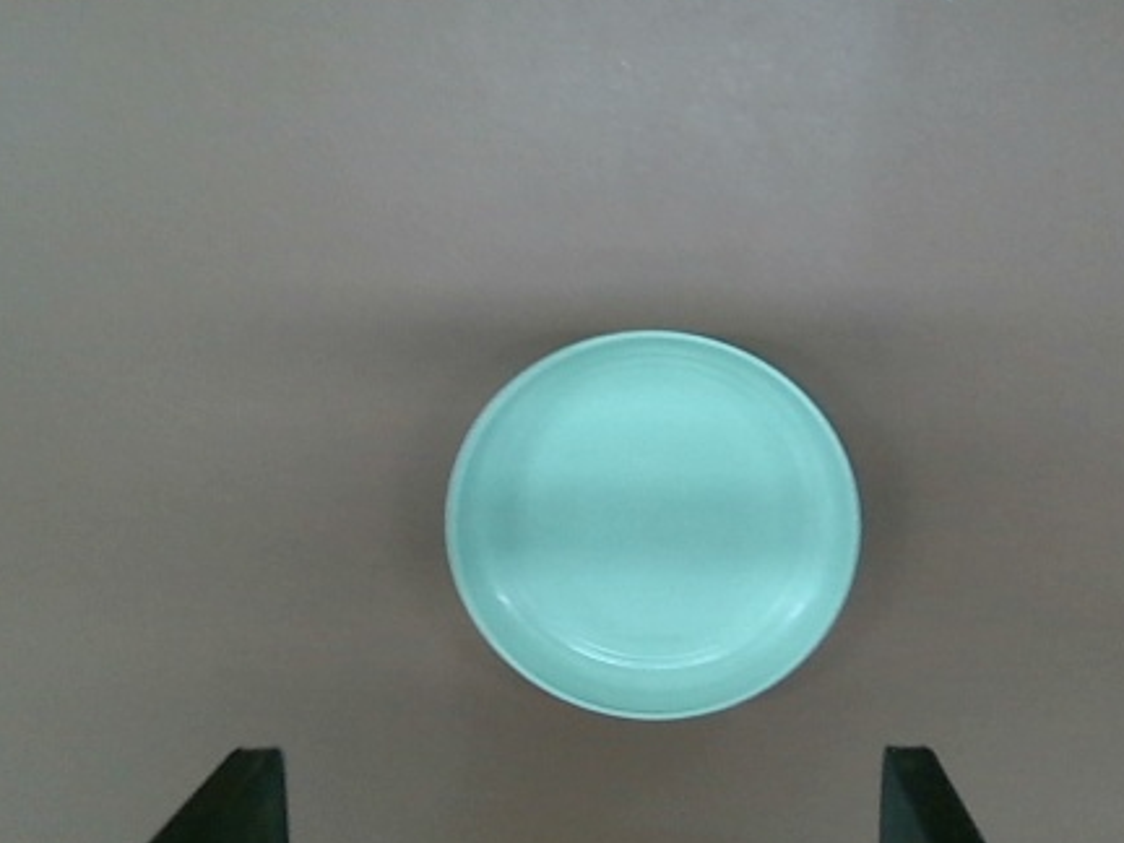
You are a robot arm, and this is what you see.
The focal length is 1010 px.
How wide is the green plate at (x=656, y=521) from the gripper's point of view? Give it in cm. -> 20 cm
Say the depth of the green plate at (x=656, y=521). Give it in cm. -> 51 cm
